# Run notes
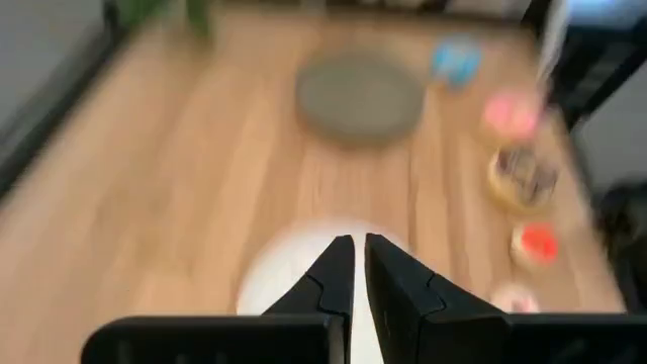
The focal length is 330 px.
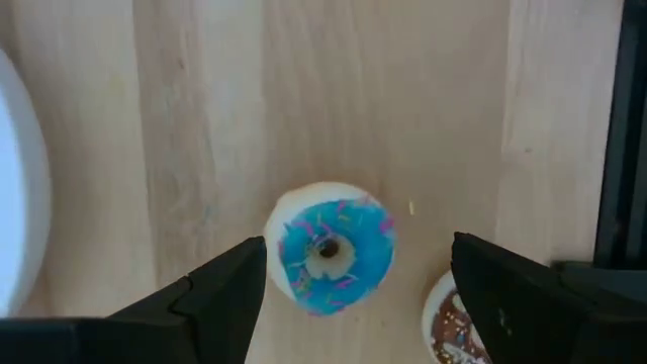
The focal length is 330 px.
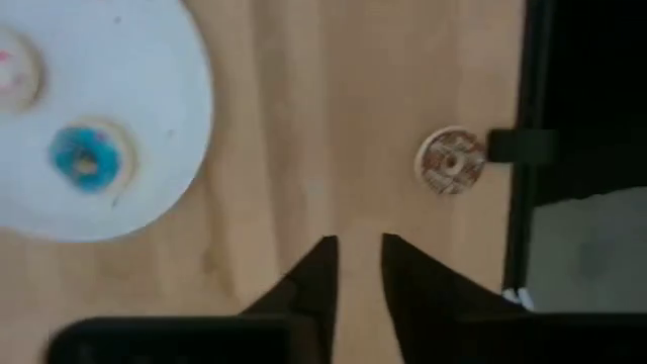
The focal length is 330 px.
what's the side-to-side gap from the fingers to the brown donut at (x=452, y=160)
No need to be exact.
Relative to the jaws, the side-to-side position of the brown donut at (x=452, y=160) is 8cm to the right.
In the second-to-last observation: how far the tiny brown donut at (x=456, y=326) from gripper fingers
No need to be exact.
From the end effector fingertips to the tiny brown donut at (x=456, y=326) it is 5cm.
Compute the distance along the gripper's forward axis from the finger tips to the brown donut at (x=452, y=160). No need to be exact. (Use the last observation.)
Ignoring sideways offset, the brown donut at (x=452, y=160) is ahead of the fingertips along the gripper's pointing direction by 13cm.
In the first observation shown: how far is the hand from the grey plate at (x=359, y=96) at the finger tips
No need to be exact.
The separation between the fingertips and the grey plate at (x=359, y=96) measures 42cm.
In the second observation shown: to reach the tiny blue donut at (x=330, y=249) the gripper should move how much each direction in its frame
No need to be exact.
In gripper coordinates, the offset from the fingertips to the tiny blue donut at (x=330, y=249) is 1cm to the left, 1cm down and 1cm forward.
